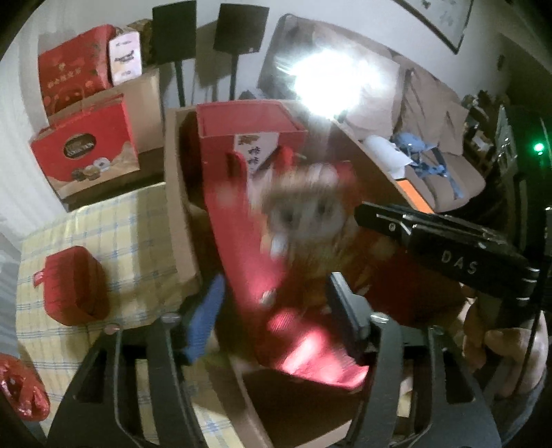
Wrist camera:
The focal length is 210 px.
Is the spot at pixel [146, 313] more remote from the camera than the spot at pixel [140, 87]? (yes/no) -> no
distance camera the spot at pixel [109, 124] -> 39.0 centimeters
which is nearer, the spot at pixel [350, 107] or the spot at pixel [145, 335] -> the spot at pixel [145, 335]
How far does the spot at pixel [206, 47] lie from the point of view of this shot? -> 66.0 centimeters
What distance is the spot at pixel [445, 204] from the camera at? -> 75.5 centimeters
